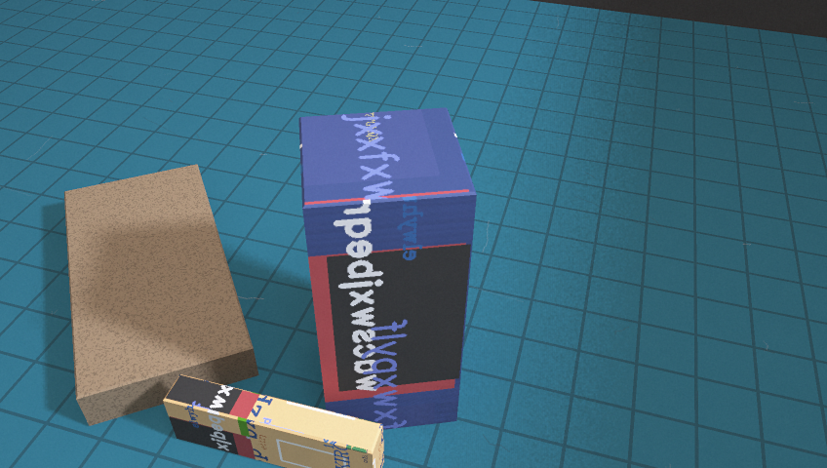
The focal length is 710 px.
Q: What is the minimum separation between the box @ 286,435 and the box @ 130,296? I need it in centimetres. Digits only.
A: 0.9
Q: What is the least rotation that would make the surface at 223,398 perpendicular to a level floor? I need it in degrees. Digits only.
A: 90
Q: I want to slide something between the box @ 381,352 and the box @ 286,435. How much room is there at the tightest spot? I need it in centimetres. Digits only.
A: 0.5
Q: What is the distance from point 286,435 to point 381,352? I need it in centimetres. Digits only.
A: 4.8
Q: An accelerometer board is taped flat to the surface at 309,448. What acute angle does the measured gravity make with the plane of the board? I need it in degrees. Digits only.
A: 0
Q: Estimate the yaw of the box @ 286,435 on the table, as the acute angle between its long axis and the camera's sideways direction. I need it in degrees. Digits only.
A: 15
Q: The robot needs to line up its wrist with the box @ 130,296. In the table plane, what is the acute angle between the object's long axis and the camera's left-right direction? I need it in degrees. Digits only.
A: 68
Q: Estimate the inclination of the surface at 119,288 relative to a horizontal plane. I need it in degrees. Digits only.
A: 0
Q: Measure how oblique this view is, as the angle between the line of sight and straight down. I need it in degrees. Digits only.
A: 49
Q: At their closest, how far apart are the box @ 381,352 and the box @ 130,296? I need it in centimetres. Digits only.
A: 3.0
